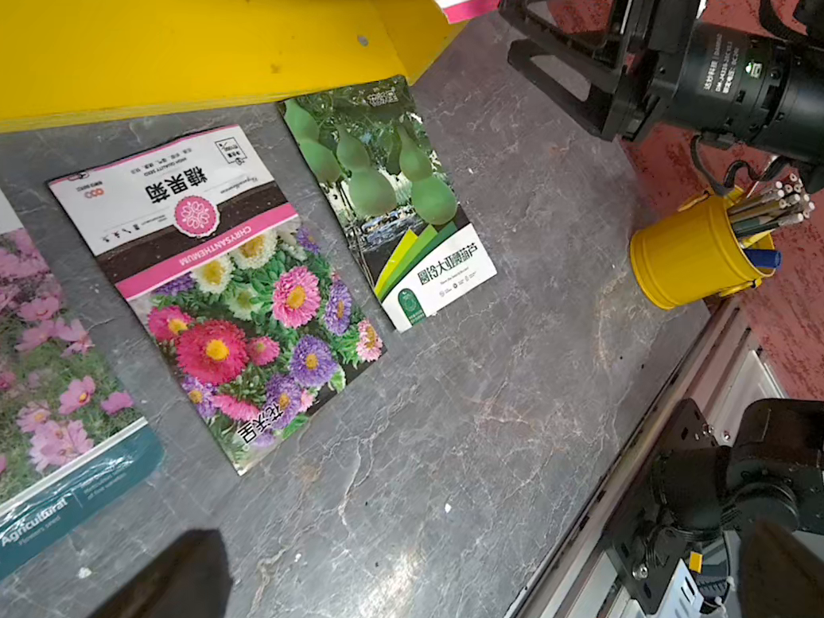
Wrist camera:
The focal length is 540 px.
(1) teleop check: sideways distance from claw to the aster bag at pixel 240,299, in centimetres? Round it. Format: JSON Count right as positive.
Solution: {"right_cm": -14}
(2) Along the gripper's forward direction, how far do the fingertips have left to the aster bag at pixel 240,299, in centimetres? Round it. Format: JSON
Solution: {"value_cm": 21}
